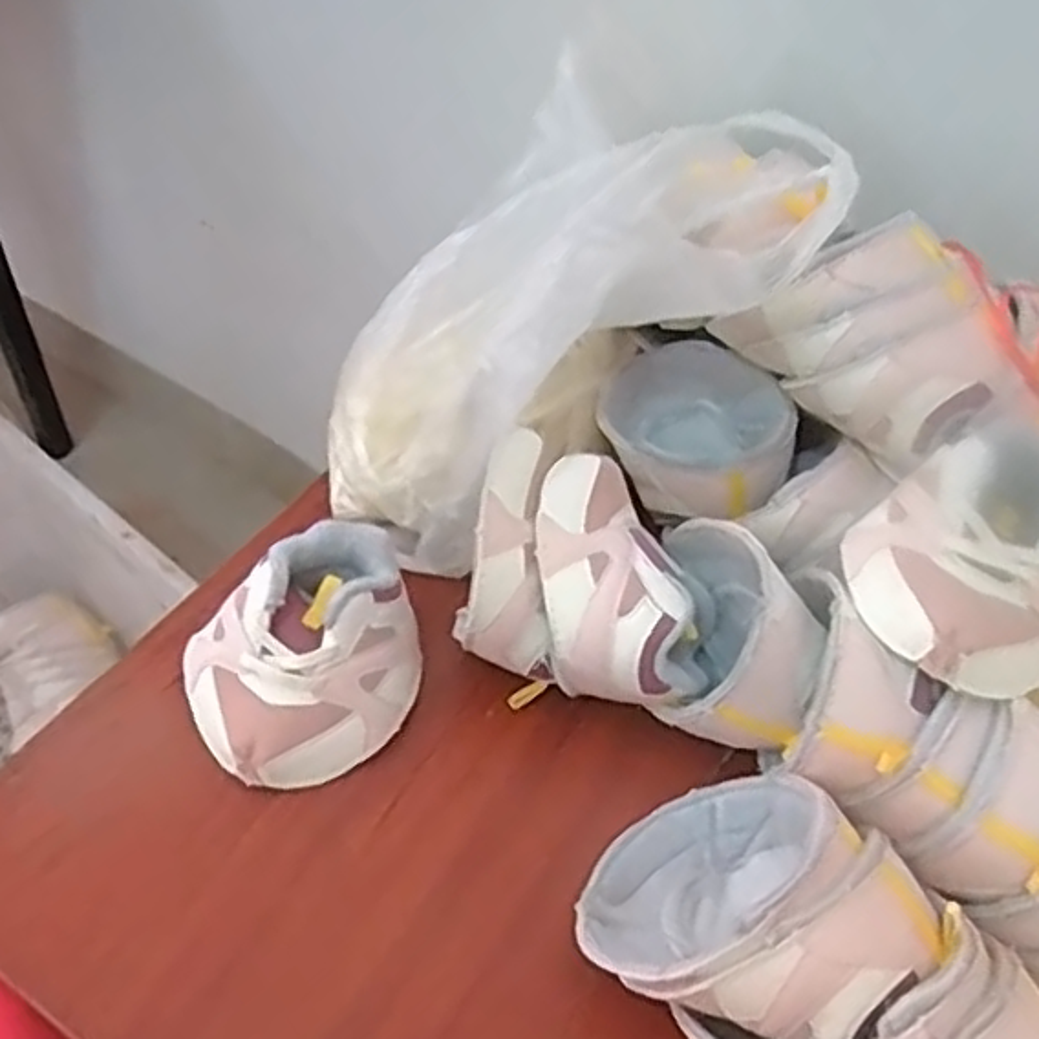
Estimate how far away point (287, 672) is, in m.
0.49
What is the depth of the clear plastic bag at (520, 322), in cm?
56.0
